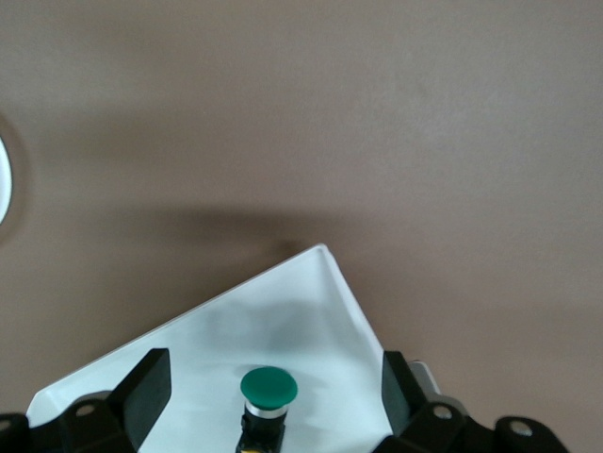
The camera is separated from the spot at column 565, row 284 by 31.2 cm.
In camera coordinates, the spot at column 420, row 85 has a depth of 29.7 cm.
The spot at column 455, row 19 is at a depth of 28.6 cm.
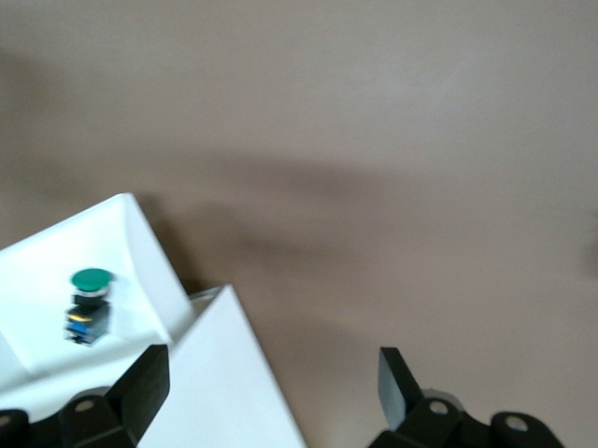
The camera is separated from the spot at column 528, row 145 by 37.8 cm.
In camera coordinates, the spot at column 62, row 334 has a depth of 44.1 cm.
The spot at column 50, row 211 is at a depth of 48.3 cm.
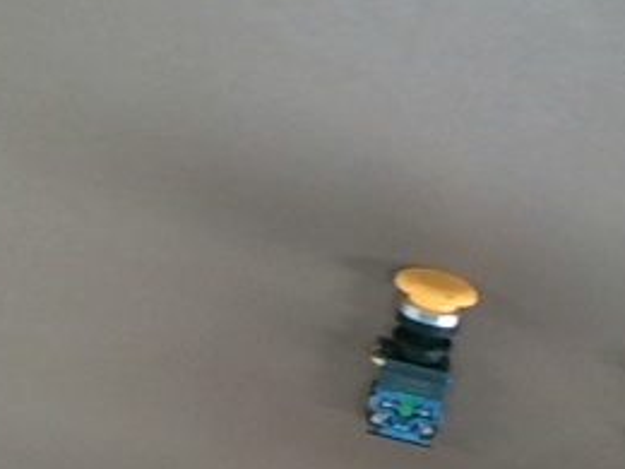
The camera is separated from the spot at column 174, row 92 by 45.5 cm.
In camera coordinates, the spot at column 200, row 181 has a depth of 46.1 cm.
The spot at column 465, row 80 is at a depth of 43.8 cm.
